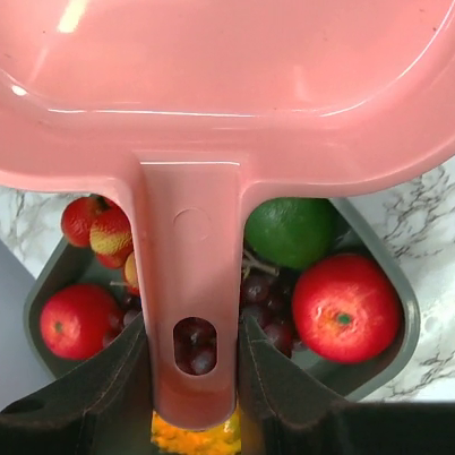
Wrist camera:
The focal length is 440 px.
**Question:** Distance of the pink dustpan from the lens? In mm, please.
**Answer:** 121

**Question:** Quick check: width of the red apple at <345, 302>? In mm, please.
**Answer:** 69

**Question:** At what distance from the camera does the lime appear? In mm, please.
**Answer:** 297

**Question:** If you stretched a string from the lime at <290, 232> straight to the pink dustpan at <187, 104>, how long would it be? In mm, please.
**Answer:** 187

